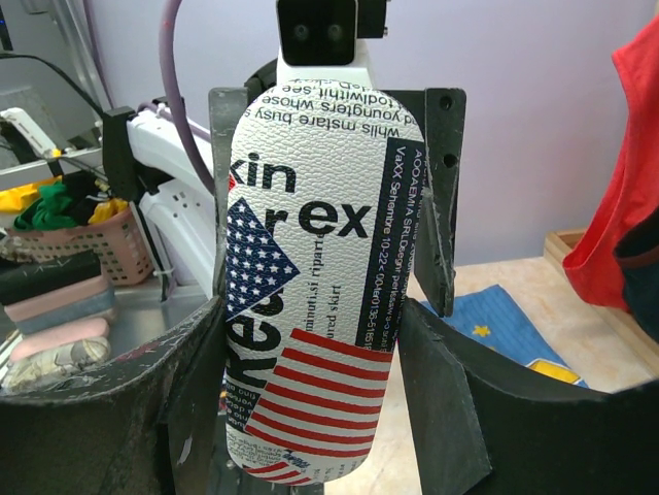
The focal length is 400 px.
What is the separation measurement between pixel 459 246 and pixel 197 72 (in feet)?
1.960

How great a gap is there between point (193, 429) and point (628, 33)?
0.846 m

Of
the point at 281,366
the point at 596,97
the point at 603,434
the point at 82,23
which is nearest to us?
the point at 603,434

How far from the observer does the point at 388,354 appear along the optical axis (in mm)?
135

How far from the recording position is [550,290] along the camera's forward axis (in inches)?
27.85

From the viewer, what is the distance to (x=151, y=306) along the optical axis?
834 millimetres

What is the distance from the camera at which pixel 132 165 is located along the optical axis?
18.80 inches

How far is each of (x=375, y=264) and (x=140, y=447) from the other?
0.078 metres

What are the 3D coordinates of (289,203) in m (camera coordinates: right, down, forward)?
(-0.011, -0.014, 0.116)

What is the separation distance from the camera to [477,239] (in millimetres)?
835

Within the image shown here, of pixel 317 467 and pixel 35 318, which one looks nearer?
pixel 317 467

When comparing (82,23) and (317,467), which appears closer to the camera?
(317,467)

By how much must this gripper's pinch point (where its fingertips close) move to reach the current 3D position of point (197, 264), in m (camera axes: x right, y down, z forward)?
(-0.163, -0.003, 0.361)

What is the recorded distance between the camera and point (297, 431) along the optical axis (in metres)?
0.139

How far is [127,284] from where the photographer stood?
0.896 metres

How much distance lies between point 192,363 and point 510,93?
2.452 feet

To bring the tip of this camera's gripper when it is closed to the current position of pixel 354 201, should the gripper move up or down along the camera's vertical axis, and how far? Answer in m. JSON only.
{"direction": "up", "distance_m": 0.034}

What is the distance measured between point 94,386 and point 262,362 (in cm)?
6.5

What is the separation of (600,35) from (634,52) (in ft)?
0.955

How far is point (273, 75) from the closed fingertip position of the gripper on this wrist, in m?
0.191

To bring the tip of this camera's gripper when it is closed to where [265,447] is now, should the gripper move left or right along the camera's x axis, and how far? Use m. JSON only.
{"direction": "left", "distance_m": 0.019}

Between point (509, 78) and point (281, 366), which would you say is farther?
point (509, 78)

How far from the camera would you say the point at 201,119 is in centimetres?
70.2

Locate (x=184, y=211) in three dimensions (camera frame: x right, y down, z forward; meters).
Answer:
(-0.182, -0.049, 0.506)

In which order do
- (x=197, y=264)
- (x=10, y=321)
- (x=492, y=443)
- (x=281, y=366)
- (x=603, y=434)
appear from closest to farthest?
(x=603, y=434) < (x=492, y=443) < (x=281, y=366) < (x=197, y=264) < (x=10, y=321)

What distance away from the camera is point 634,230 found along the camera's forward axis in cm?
41.3

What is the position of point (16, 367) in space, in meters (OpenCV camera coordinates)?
(-0.521, 0.194, 0.665)
